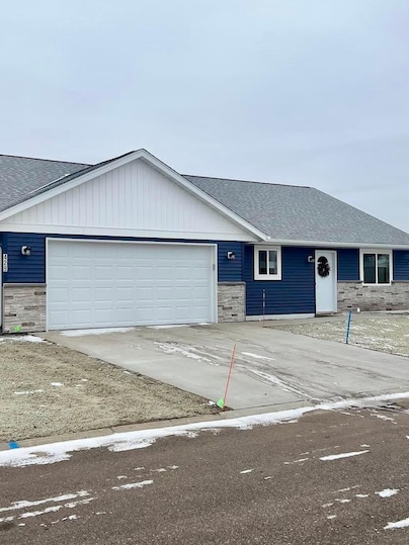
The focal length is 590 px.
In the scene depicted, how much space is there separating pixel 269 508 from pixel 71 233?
12084 millimetres

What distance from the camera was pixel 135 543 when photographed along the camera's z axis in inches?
152

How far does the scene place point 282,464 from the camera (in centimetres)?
565

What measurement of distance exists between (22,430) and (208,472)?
245 centimetres

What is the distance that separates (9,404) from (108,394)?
1479mm

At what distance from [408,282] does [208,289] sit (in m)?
9.98

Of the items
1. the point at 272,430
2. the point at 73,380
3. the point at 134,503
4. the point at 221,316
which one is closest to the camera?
the point at 134,503

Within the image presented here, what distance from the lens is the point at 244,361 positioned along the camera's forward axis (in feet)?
38.5

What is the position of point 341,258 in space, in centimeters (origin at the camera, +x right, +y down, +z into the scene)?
(505, -52, 2221)

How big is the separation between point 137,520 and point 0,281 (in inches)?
454

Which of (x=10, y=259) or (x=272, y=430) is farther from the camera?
(x=10, y=259)

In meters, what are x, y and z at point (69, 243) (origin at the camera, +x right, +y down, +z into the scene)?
(-3.60, -0.78, 15.68)

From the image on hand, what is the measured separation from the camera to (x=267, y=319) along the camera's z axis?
1998cm

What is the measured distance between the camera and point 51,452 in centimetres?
592

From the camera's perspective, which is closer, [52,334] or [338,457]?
[338,457]

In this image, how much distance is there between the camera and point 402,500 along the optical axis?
4768 millimetres

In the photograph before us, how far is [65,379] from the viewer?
9.62 meters

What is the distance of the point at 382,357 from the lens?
42.8 ft

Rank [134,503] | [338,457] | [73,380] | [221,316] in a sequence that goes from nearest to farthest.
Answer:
[134,503] < [338,457] < [73,380] < [221,316]

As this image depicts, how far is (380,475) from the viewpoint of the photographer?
536cm

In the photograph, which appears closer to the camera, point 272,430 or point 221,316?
point 272,430

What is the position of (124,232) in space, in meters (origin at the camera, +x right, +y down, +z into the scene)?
(-2.24, -1.12, 16.45)

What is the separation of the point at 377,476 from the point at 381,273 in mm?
18843
